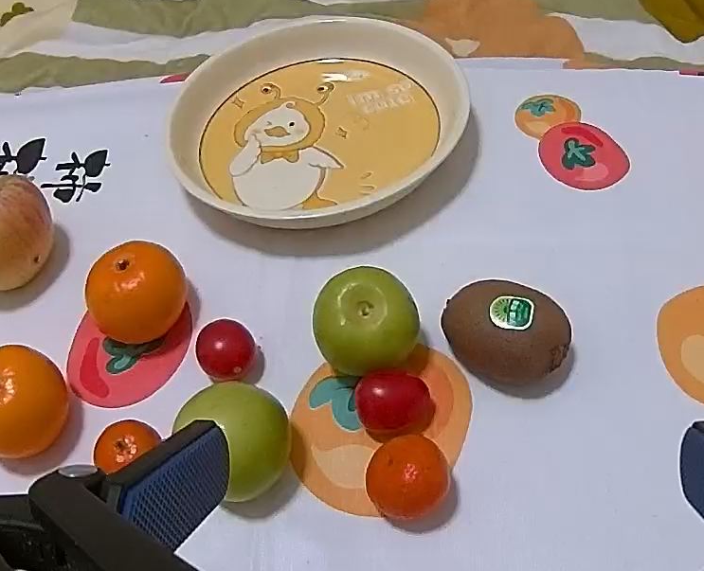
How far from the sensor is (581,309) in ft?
1.213

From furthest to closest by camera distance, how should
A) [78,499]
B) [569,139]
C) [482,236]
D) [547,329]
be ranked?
[569,139] > [482,236] > [547,329] > [78,499]

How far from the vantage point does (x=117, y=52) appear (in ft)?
2.944

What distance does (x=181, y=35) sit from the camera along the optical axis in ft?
2.964

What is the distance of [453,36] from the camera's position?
81.0cm

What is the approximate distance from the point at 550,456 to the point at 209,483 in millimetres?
235

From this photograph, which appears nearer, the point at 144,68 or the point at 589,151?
the point at 589,151

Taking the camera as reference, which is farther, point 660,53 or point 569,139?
point 660,53

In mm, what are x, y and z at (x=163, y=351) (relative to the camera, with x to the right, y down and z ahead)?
(-106, 37, 385)

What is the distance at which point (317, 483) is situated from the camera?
13.01 inches

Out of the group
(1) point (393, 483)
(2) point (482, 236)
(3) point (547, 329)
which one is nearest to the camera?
(1) point (393, 483)

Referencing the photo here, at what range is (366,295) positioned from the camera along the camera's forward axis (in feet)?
1.102

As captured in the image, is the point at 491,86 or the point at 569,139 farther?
the point at 491,86

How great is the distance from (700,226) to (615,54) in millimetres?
441

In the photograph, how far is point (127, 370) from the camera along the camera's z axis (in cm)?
38.1

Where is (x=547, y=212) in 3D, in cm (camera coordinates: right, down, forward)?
(11.7, -4.4, 41.3)

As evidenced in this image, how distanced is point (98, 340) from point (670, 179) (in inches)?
14.46

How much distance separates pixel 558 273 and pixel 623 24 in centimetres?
54.6

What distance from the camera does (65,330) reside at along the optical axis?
15.82 inches

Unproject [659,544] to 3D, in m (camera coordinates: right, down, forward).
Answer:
(0.139, 0.122, 0.289)

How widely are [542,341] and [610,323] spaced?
63 millimetres

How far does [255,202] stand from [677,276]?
0.845 feet

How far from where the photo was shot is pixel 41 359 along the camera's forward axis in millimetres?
347
